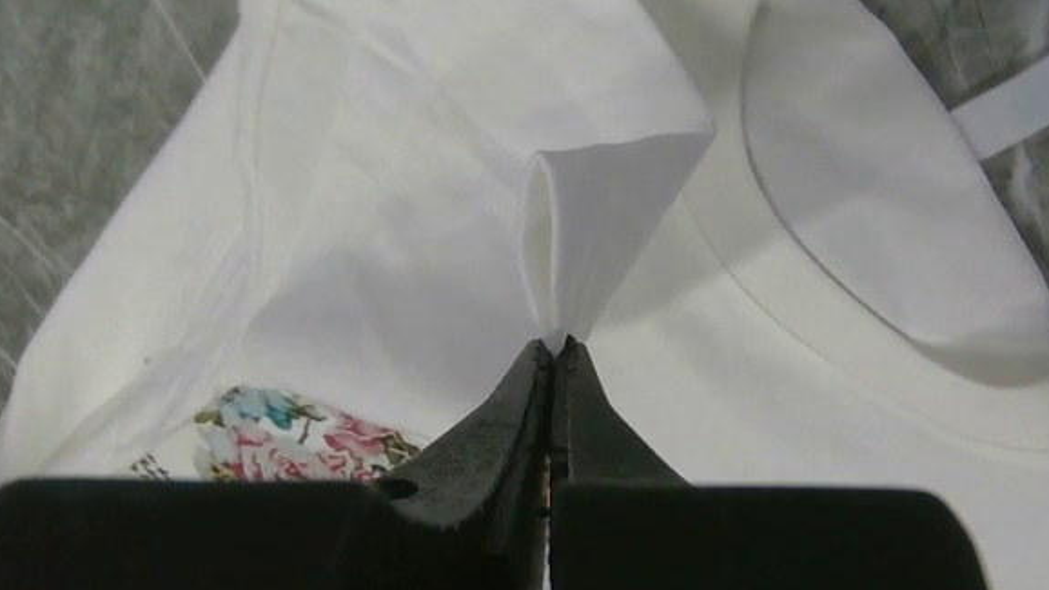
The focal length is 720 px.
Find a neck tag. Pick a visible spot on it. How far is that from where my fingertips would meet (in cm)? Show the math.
Where the fingertips would meet: pixel (556, 359), depth: about 14.9 cm
Neck tag: pixel (1024, 102), depth: about 17.2 cm
Forward = object depth - fingertip depth = 17.2 - 14.9 = 2.3 cm
Right of the fingertips: about 11.3 cm
Down from the fingertips: about -5.9 cm
Distance = sqrt(forward^2 + right^2 + down^2) = sqrt(2.3^2 + 11.3^2 + (-5.9)^2) = 13.0 cm
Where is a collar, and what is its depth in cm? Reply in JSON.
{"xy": [893, 229], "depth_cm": 19.3}
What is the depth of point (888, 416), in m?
0.213
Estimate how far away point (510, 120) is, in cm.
22.0
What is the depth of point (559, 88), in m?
0.209
